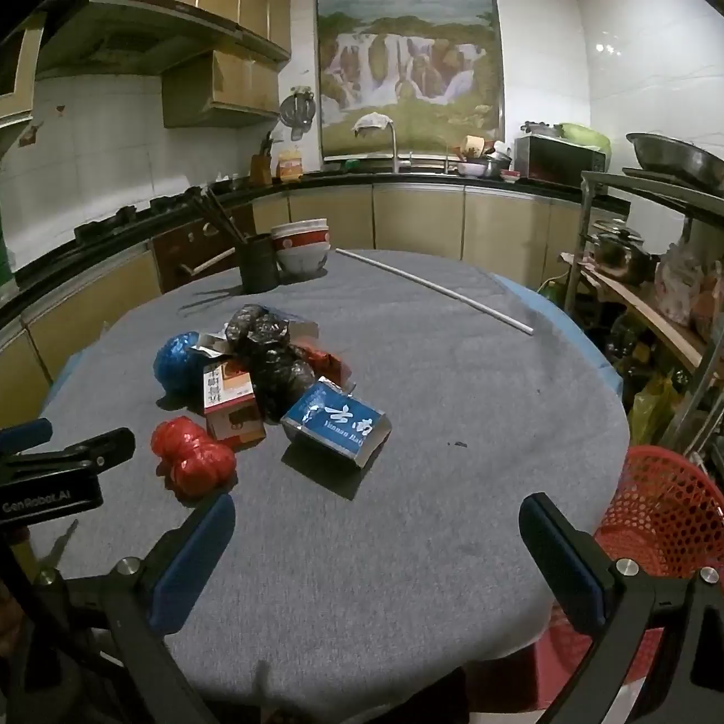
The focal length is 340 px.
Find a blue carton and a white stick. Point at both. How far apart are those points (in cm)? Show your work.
Blue carton: pixel (345, 426), depth: about 25.7 cm
White stick: pixel (481, 307), depth: about 50.2 cm
Offset across the image: about 24.5 cm
Depth offset = 50.2 - 25.7 = 24.5 cm
Total distance = sqrt(offset across the image^2 + depth offset^2) = sqrt(24.5^2 + 24.5^2) = 34.6 cm
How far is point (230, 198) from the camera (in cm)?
100.6
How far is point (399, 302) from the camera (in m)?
0.528
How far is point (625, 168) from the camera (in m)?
0.645
